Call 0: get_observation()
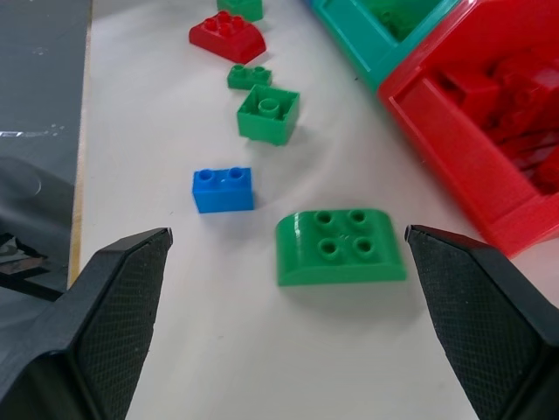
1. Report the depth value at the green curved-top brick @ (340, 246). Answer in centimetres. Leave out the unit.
16.2
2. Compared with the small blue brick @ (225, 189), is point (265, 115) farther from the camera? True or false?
True.
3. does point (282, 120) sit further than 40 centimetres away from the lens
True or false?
False.
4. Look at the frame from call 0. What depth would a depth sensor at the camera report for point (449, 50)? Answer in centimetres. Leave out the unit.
19.2
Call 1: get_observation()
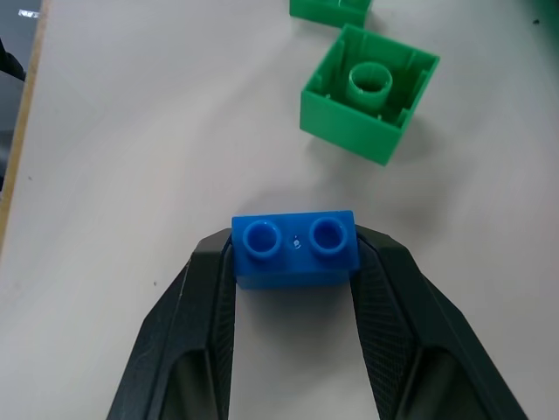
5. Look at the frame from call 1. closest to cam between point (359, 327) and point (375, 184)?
point (359, 327)
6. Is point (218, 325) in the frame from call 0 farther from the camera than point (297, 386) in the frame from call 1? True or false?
True.
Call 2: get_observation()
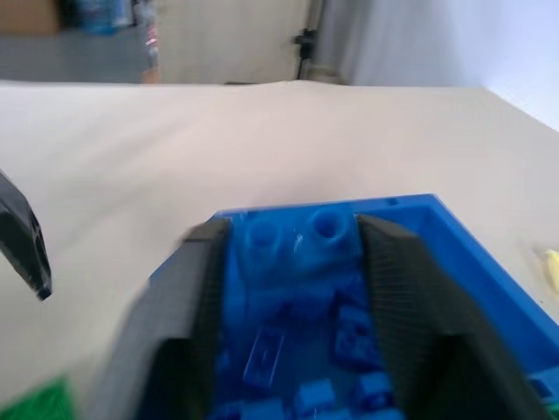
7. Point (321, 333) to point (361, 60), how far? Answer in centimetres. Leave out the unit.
105.4
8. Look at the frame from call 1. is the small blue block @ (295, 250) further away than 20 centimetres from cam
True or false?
False.
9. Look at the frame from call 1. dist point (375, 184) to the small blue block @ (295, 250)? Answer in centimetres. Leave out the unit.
4.4
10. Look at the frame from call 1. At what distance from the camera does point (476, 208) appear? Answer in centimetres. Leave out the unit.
10.9
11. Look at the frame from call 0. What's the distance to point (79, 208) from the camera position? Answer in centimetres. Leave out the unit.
20.1
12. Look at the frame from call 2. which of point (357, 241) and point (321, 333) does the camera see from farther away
point (321, 333)
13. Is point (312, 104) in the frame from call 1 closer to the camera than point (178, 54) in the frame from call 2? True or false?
True.
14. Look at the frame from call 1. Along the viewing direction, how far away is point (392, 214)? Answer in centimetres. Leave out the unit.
11.0
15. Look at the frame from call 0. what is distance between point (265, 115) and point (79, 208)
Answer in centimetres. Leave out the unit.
12.5
